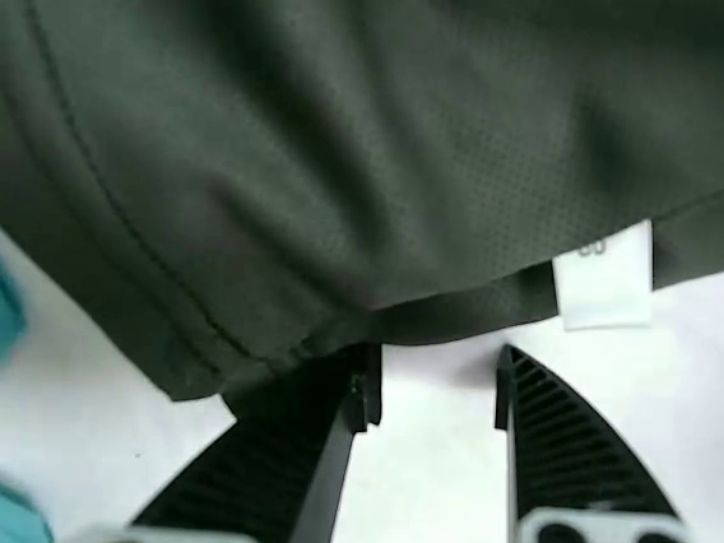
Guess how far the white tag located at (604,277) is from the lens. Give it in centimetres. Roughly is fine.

11 centimetres or so.

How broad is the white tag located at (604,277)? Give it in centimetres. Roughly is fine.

2 centimetres wide.

